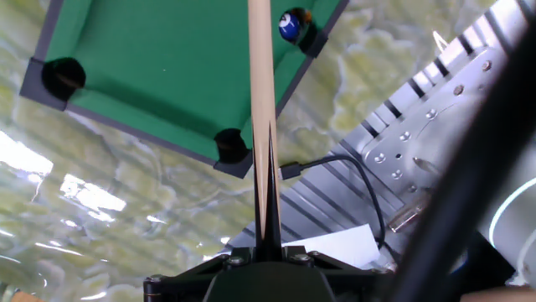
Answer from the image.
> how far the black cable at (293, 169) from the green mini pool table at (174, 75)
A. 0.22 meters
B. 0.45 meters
A
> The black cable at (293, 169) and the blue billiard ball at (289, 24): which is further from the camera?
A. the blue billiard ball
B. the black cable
B
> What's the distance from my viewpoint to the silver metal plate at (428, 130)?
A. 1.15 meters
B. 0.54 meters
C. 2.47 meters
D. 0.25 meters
B
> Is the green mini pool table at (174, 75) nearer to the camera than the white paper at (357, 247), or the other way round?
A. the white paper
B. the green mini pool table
B
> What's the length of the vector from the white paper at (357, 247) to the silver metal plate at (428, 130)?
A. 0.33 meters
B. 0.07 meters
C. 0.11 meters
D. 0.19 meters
D
